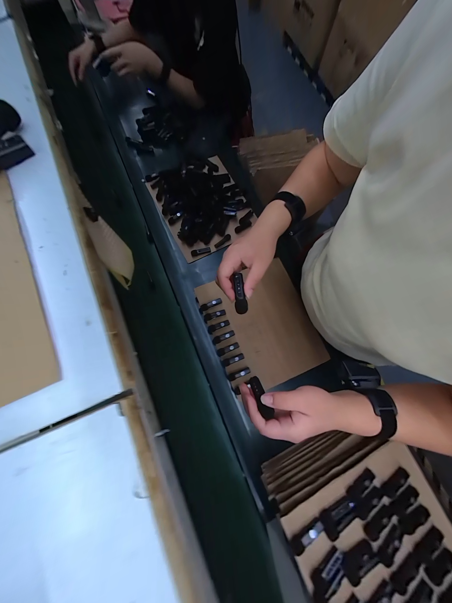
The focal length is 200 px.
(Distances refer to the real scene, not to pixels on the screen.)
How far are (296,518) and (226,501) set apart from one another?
222mm

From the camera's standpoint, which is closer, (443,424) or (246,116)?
(443,424)

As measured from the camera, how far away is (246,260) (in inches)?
11.61

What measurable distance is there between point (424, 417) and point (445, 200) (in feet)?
0.96

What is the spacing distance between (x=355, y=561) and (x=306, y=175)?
2.212 ft

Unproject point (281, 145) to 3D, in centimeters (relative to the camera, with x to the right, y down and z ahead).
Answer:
(23.1, -65.5, 82.6)

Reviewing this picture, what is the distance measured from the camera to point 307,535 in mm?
343

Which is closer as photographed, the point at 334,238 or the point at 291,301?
the point at 334,238

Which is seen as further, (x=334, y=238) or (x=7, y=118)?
(x=334, y=238)

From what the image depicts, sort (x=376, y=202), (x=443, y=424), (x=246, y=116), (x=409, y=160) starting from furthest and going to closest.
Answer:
(x=246, y=116), (x=443, y=424), (x=376, y=202), (x=409, y=160)

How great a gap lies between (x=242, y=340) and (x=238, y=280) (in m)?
0.31

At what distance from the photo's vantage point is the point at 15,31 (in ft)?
0.77

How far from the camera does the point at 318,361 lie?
0.55 meters

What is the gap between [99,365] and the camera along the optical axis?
15.2 centimetres

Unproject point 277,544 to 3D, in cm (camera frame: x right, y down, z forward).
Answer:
(10.9, 51.5, 41.7)

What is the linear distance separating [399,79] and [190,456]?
74.8 cm

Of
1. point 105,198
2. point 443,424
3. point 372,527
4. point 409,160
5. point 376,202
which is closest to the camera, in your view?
point 409,160

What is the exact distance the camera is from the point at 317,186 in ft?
1.09

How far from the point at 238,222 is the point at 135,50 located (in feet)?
1.89

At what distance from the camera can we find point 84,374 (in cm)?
15.1

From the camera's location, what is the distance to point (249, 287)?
30.0 centimetres

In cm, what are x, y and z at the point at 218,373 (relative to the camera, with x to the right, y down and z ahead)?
(-2.3, 21.9, 59.7)

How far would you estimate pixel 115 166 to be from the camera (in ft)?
2.28
